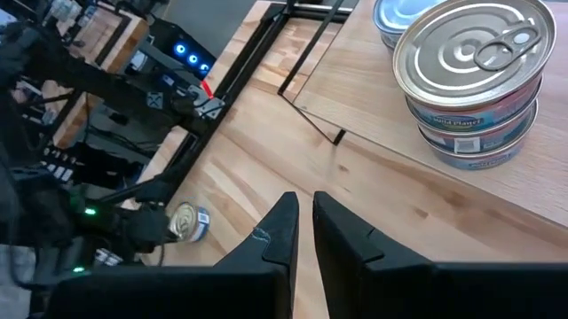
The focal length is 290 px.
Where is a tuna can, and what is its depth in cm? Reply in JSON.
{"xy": [468, 62], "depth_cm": 17.9}
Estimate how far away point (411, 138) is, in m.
0.30
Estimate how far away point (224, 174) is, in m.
0.67
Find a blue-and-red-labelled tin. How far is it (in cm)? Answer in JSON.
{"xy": [190, 221], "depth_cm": 62.2}
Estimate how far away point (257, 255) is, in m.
0.06
